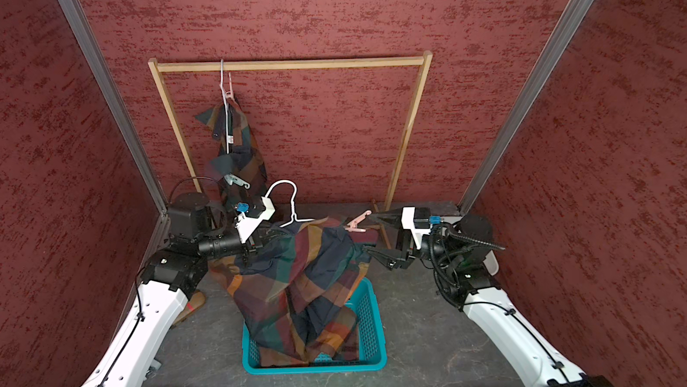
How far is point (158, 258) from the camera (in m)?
0.508
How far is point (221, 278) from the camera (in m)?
0.784
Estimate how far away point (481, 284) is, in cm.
57.0
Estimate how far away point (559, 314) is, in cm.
81.2
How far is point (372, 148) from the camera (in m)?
1.054
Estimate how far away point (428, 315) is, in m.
0.950
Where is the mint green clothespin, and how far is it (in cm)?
(230, 178), 69.8 cm
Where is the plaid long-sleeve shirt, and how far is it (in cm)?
(291, 288), 76.8 cm
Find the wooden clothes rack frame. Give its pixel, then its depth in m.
(422, 60), 0.695 m
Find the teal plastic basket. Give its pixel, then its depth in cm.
(372, 352), 81.6 cm
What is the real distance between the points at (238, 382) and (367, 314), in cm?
38.8
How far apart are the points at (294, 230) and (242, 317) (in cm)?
27.4
